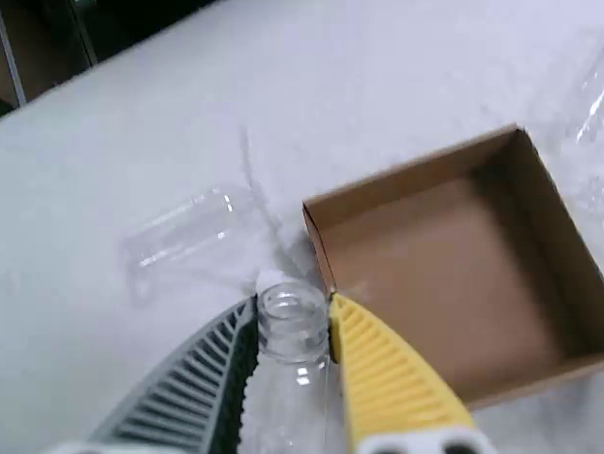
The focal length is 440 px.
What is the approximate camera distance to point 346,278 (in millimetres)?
320

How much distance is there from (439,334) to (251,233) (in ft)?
0.502

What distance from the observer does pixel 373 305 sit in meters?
0.316

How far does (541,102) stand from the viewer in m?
0.321

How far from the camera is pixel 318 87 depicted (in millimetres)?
344

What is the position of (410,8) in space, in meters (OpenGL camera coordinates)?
(0.084, 0.169, -0.343)

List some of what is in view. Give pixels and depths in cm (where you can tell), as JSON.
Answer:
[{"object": "cardboard box", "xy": [435, 264], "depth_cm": 31.7}, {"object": "clear bottle", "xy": [294, 334]}]

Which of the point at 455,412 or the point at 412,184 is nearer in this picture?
the point at 455,412

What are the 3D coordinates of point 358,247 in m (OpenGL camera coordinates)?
(0.041, -0.015, -0.322)

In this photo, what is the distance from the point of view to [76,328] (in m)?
0.336

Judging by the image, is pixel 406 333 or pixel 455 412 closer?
pixel 455 412

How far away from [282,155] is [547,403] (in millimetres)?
251

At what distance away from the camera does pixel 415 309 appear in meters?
0.315

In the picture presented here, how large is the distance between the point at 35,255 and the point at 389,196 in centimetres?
28.1

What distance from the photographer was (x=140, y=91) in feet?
1.163

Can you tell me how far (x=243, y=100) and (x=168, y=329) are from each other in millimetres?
187

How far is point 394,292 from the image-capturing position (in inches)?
12.47
